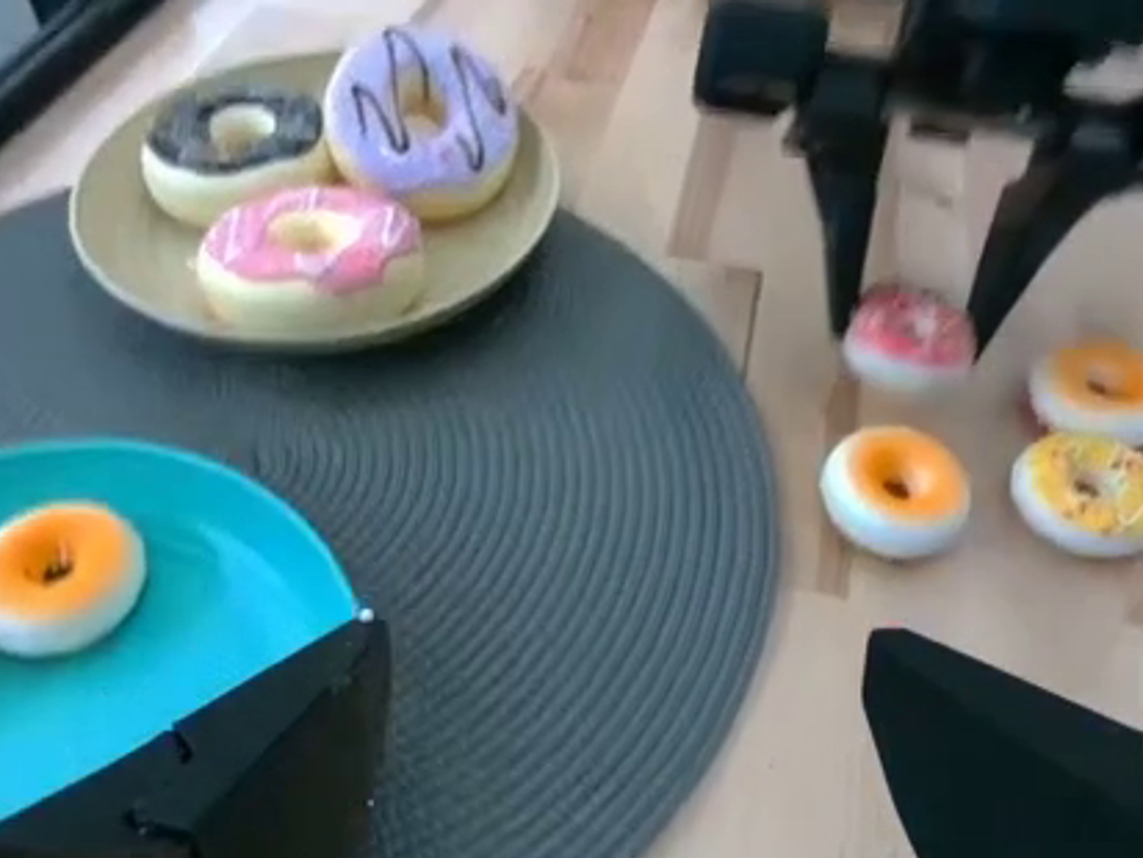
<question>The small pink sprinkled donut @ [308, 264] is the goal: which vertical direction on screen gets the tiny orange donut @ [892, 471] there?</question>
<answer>up</answer>
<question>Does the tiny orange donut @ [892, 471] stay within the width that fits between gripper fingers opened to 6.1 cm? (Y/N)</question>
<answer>Y.</answer>
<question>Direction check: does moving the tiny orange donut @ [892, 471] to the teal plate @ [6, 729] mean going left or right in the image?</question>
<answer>left</answer>
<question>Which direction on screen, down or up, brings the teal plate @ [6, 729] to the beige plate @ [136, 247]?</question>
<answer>up</answer>
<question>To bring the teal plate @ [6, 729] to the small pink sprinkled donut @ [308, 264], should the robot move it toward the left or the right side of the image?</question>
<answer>right</answer>
